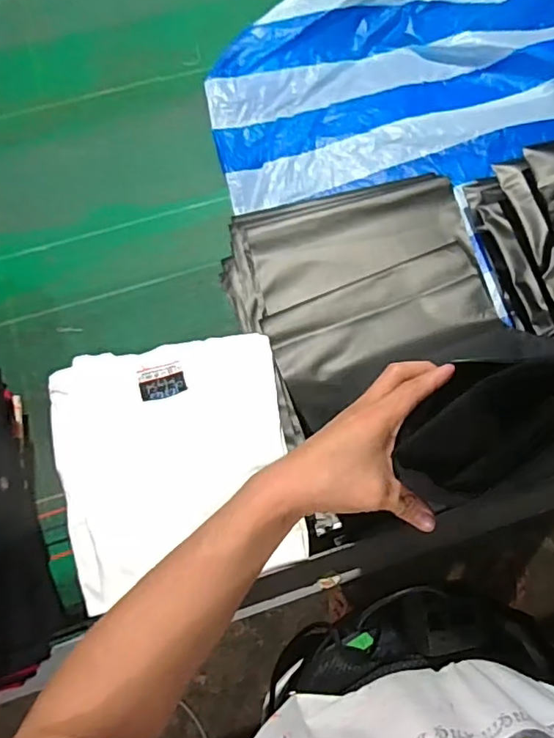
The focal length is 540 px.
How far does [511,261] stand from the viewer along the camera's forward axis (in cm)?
57.7

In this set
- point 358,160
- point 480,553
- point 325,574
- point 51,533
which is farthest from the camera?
point 480,553

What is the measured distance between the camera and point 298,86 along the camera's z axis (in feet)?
2.437

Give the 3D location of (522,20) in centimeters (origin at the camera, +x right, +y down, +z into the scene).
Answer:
(33.7, -45.7, 73.3)

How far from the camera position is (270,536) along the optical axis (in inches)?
15.45

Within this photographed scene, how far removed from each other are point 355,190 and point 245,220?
139 millimetres

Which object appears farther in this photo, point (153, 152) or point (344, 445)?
point (153, 152)

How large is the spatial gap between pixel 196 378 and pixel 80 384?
0.404 ft

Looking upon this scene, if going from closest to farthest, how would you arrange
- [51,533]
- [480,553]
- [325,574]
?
[325,574] < [51,533] < [480,553]

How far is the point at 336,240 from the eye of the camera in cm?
67.0

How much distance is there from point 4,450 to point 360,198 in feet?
1.546

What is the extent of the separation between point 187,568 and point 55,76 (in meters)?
0.699

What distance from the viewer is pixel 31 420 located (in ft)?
2.209

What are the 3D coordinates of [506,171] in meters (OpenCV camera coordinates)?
(0.249, -0.204, 0.565)

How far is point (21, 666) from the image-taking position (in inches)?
20.29

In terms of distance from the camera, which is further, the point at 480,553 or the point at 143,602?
the point at 480,553

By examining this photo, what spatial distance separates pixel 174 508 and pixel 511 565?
3.425 feet

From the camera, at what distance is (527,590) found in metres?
1.254

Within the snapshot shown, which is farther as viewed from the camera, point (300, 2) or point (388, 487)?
point (300, 2)

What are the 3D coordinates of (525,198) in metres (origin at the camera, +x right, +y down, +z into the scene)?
(0.265, -0.174, 0.553)

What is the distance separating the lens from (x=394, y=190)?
0.686 m

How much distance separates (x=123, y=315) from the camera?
710 millimetres

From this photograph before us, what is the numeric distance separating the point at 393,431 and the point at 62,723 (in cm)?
27.9
